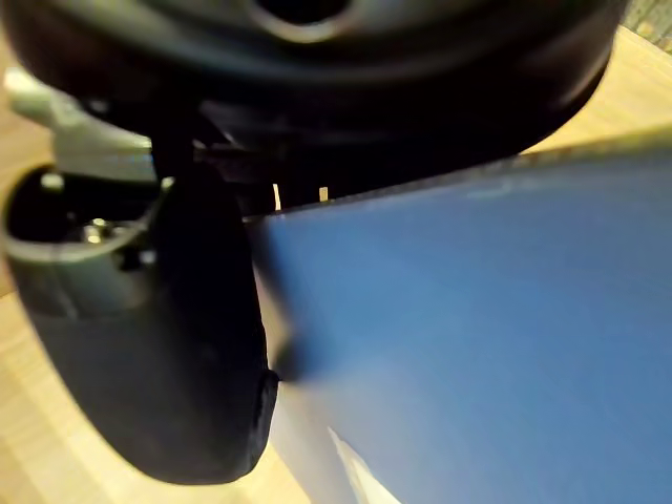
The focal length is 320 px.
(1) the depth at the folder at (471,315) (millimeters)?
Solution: around 40 mm
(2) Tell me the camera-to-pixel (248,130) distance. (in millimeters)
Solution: around 52 mm
